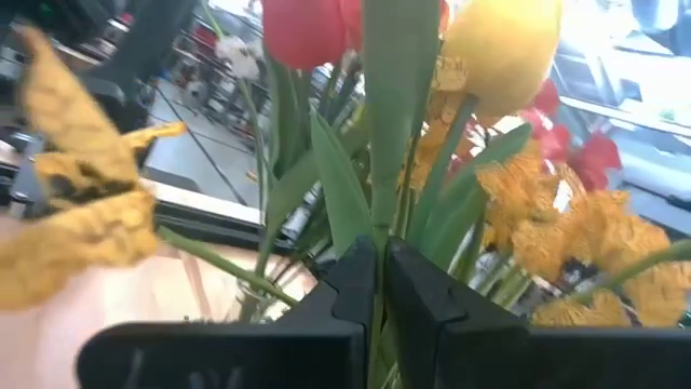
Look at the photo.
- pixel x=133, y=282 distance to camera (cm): 38
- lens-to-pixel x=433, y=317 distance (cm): 6
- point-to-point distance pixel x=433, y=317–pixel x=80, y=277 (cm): 41
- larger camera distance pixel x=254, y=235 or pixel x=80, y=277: pixel x=254, y=235
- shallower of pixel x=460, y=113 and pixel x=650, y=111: pixel x=460, y=113
